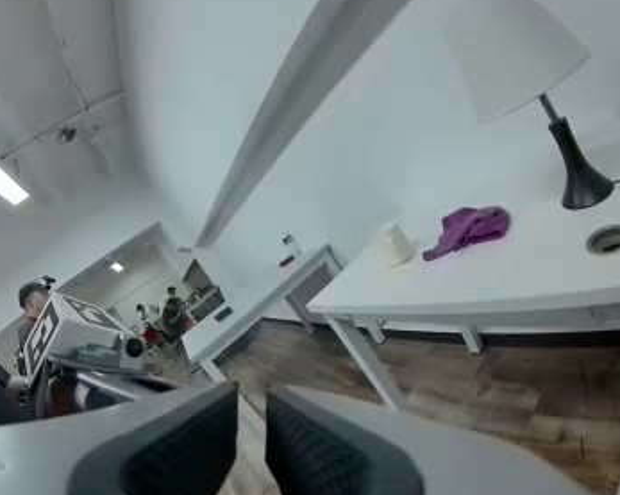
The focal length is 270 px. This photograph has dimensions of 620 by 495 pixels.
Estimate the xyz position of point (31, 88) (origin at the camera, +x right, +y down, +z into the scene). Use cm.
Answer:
(-214.9, -133.5, 125.7)

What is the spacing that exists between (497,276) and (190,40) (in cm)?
155.2

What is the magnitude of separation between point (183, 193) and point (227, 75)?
5.693ft

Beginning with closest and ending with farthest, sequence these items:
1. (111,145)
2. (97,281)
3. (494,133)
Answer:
(494,133) → (111,145) → (97,281)

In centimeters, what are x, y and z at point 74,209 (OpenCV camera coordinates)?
(-322.8, -55.2, 283.1)

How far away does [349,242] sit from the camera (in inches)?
58.01

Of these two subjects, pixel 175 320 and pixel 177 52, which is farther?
pixel 175 320

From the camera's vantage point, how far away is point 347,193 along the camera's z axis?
1278 millimetres

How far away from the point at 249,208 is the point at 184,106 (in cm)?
87.8

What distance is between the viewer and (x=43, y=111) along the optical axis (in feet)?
4.99

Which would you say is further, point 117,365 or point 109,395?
point 117,365

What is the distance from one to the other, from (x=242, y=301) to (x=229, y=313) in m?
0.13

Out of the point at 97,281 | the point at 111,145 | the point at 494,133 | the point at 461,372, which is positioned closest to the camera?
the point at 494,133

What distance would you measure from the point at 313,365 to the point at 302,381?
6.39 inches

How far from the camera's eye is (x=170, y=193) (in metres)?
2.87

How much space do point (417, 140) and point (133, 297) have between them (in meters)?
4.62

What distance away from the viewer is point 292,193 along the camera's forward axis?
1.57 m

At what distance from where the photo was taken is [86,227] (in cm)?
289.5

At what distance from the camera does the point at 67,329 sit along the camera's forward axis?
0.470ft

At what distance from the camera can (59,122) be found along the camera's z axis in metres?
1.75

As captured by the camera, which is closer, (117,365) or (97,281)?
(117,365)

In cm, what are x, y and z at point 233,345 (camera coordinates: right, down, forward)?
(-98.6, 131.3, 332.8)

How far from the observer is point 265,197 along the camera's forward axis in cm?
179.8
